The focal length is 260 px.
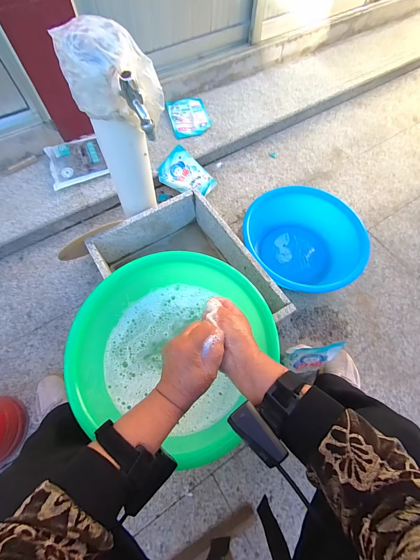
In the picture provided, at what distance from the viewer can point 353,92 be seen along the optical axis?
1.25 m

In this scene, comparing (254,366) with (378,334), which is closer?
(254,366)

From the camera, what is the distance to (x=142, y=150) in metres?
0.62

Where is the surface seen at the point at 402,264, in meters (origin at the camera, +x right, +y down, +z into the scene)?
(0.680, -0.055, 0.922)

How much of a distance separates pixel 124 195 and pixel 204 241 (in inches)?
11.48

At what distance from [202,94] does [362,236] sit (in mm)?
905

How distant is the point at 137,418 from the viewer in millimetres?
311

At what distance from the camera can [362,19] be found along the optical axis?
132.9 cm

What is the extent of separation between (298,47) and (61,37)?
4.136ft

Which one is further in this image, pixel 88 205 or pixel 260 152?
pixel 260 152

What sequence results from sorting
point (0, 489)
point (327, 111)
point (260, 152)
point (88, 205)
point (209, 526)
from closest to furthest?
point (0, 489), point (209, 526), point (88, 205), point (260, 152), point (327, 111)

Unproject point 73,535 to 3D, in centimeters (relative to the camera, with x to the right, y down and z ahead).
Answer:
(-12.2, 22.8, 23.3)

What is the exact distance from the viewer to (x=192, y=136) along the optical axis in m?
1.03

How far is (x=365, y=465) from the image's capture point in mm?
245

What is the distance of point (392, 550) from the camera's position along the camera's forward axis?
0.20 meters

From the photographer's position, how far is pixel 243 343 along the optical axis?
0.35 meters

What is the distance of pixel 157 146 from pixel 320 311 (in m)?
0.86

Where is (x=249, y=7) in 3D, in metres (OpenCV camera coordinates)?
(0.153, -1.053, 1.010)

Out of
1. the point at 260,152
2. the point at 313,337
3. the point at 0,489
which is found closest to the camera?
the point at 0,489

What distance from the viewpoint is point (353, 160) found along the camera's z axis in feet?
3.67

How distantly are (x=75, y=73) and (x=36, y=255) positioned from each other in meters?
0.63

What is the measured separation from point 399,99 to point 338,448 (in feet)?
5.42
